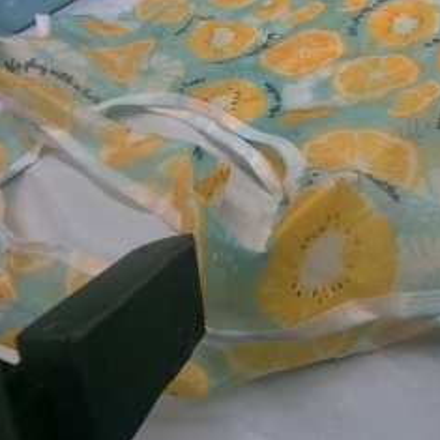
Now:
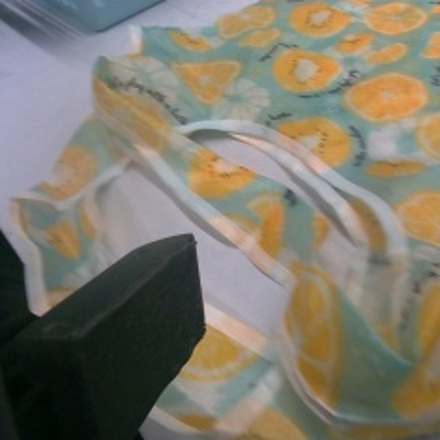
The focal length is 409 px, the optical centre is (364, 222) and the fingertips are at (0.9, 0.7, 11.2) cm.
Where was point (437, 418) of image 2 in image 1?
[331, 331]
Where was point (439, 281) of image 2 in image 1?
[312, 186]
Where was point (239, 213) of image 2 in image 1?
[150, 176]
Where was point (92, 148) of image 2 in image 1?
[3, 139]
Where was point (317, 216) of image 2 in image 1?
[221, 164]
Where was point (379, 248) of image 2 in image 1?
[286, 186]
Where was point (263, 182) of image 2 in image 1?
[172, 144]
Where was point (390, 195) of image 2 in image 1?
[297, 136]
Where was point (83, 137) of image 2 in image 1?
out of view
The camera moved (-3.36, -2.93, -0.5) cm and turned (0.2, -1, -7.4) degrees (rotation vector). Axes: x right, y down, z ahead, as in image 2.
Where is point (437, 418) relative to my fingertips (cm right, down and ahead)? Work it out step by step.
In image 1: (331, 331)
Lens distortion: small
With the camera's turn undone = (331, 331) rotated by (-0.2, 1, 7.4) degrees = (324, 328)
Shift in x = 324 - 437 = -113 px
Pixels from centre = 324 - 364 = -40 px
Depth = (focal length · move right - pixels from centre · move ahead) / shift = (409 · (-3.36) - (-40) · (-0.5)) / (-113) = (-1374.24 - 20) / (-113) = -1394.24 / (-113) = 12.3 cm
Right of the camera = (x - centre x) · depth / focal length = (437 - 364) · 12.3 / 409 = 2.2 cm
Down from the camera = (y - centre y) · depth / focal length = (418 - 222) · 12.3 / 409 = 5.9 cm
Offset = (right, down, depth) - fingertips = (2.2, 5.9, 12.3) - (0.9, 0.7, 11.2) = (1.3, 5.2, 1.1) cm
Would closing now pinch that exact spot? no
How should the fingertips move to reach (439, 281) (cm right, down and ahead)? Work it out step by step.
In image 1: (312, 186)
Lens distortion: small
With the camera's turn undone = (312, 186) rotated by (-0.2, 1, 7.4) degrees = (324, 182)
Shift in x = 324 - 439 = -115 px
Pixels from centre = 324 - 364 = -40 px
Depth = (focal length · move right - pixels from centre · move ahead) / shift = (409 · (-3.36) - (-40) · (-0.5)) / (-115) = (-1374.24 - 20) / (-115) = -1394.24 / (-115) = 12.1 cm
Right of the camera = (x - centre x) · depth / focal length = (439 - 364) · 12.1 / 409 = 2.2 cm
Down from the camera = (y - centre y) · depth / focal length = (281 - 222) · 12.1 / 409 = 1.7 cm
Offset = (right, down, depth) - fingertips = (2.2, 1.7, 12.1) - (0.9, 0.7, 11.2) = (1.3, 1.0, 0.9) cm
Would closing now pinch that exact spot? maybe
